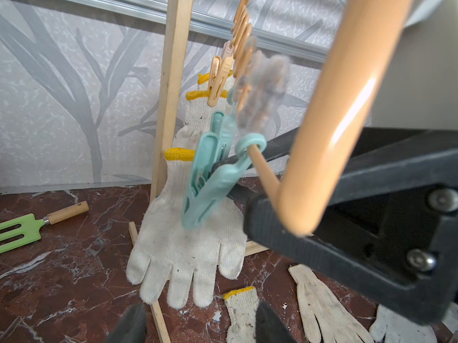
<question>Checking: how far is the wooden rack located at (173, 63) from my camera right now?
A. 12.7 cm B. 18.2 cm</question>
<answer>B. 18.2 cm</answer>
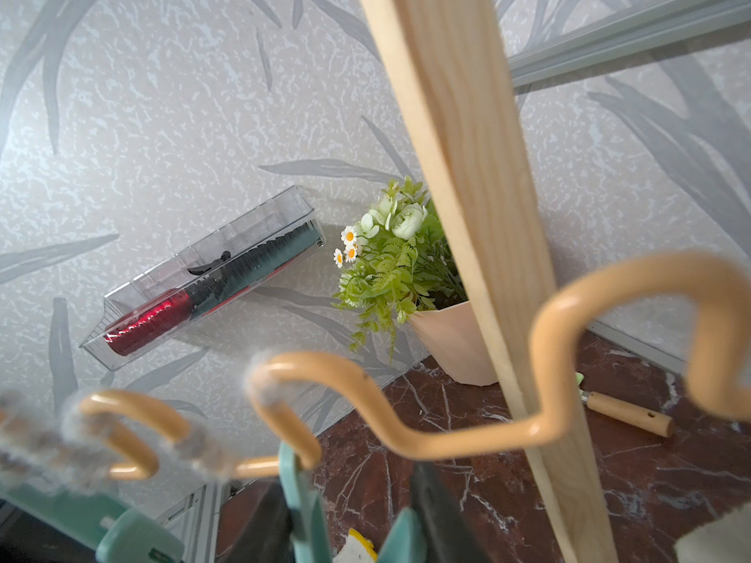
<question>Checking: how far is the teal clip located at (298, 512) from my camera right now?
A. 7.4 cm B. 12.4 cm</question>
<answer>A. 7.4 cm</answer>
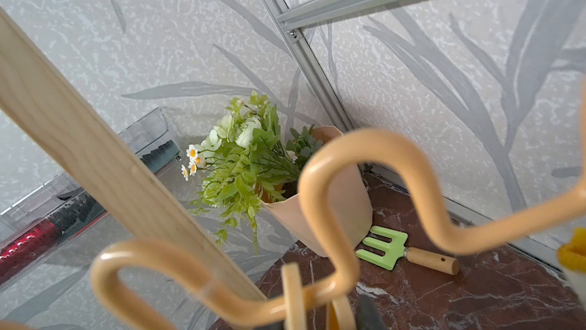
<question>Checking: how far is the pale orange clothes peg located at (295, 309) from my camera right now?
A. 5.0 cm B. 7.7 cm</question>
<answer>B. 7.7 cm</answer>
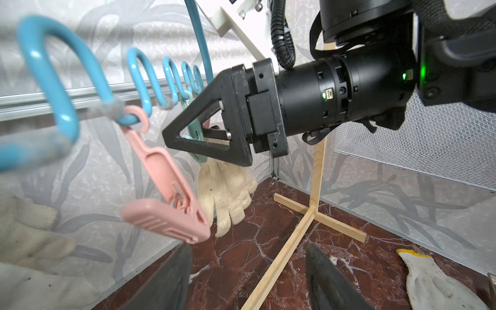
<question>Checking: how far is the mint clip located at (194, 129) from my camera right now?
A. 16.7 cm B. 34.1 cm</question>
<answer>A. 16.7 cm</answer>
